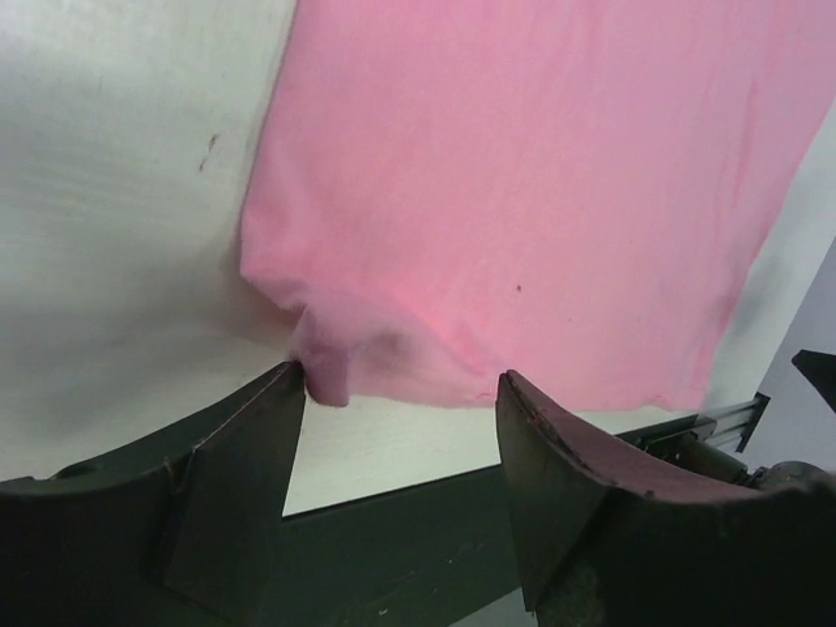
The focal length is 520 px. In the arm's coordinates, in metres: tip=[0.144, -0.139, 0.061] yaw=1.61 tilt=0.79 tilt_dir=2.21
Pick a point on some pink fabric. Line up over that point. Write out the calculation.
Pink fabric: pixel (536, 188)
Spot straight below the gripper: (339, 336)
Gap right in the picture ≈ 0.112 m
Gap up in the picture ≈ 0.031 m
Picture right, in the arm's axes = (cos(yaw), sin(yaw)) = (cos(1.61), sin(1.61)) = (-0.039, 0.999)
Picture up, in the arm's axes = (-sin(yaw), cos(yaw)) = (-0.999, -0.039)
Move = gap right × picture right + gap up × picture up = 0.112 × (-0.039, 0.999) + 0.031 × (-0.999, -0.039) = (-0.035, 0.111) m
Target = tip + move = (0.144, -0.139) + (-0.035, 0.111) = (0.109, -0.028) m
Length of the move = √((-0.035)² + 0.111²) = 0.116 m
Already lined up (within 0.02 m)? 0.116 ≥ 0.02, so no
